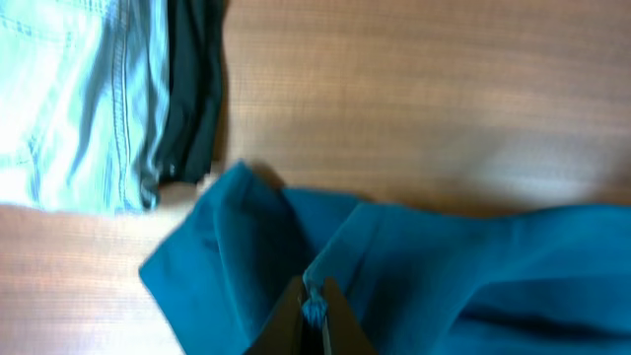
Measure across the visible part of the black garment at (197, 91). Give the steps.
Actual size ≈ 4.7 cm
Edges: (170, 89), (222, 93)
Size in the image = √((222 - 170)² + (93 - 89)²) = 52 px
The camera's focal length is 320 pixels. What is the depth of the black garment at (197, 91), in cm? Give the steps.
Depth = focal length · actual size / size in the image = 320 · 4.7 / 52 = 28.9 cm
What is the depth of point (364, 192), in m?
0.340
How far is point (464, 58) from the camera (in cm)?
34.1
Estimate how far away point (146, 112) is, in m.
0.276
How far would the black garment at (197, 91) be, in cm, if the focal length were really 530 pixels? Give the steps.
Depth = focal length · actual size / size in the image = 530 · 4.7 / 52 = 47.9 cm
